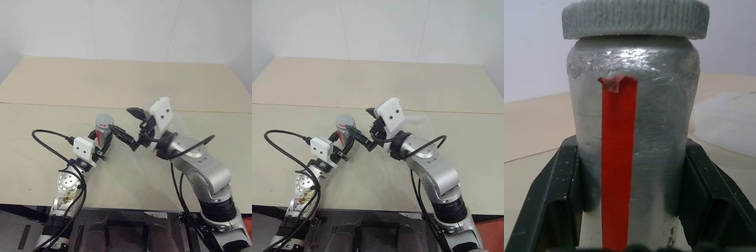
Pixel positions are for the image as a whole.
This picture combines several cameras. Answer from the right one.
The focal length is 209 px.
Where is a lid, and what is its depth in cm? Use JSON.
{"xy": [635, 19], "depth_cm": 5.3}
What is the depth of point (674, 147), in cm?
6.3
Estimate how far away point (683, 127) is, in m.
0.064
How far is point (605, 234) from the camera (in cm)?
7.3
